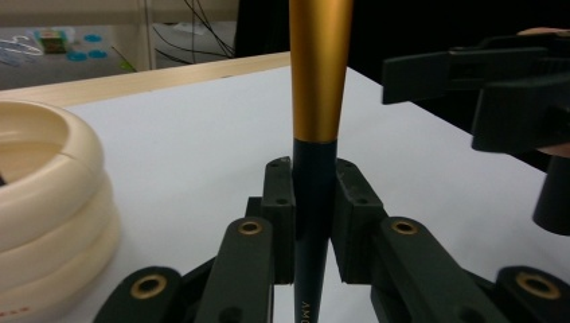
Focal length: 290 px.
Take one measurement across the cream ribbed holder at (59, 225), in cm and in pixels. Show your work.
Physical span: about 12.0 cm
Opposite edges: (59, 108), (59, 304)
Apparent span = 304 - 108 = 196 px
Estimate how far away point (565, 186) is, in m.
0.190
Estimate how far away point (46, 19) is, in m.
1.250
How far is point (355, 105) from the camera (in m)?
0.484
